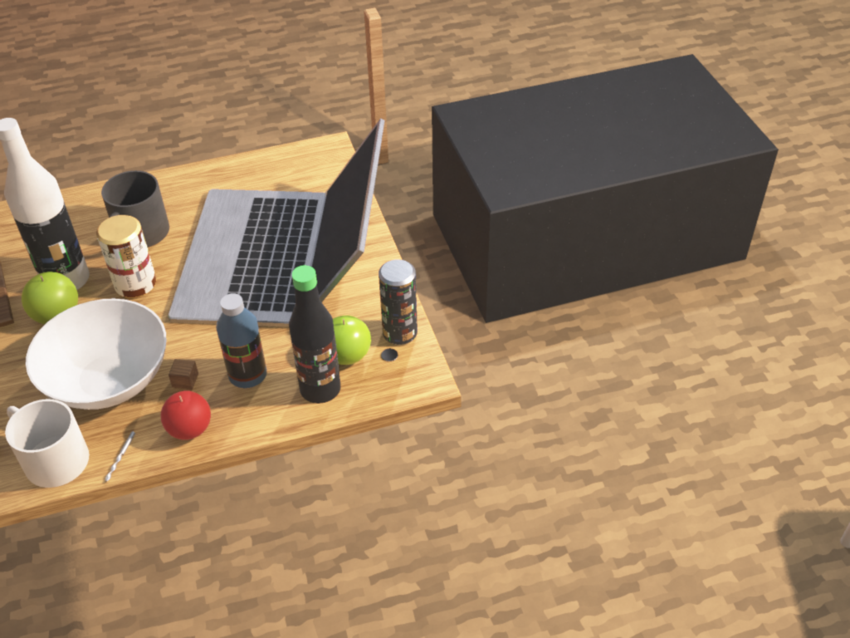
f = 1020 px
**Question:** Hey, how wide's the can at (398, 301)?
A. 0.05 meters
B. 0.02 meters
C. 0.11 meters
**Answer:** A

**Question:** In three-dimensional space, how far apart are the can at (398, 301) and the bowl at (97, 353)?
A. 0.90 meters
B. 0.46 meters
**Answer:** B

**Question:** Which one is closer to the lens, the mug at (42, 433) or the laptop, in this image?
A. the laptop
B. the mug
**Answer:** B

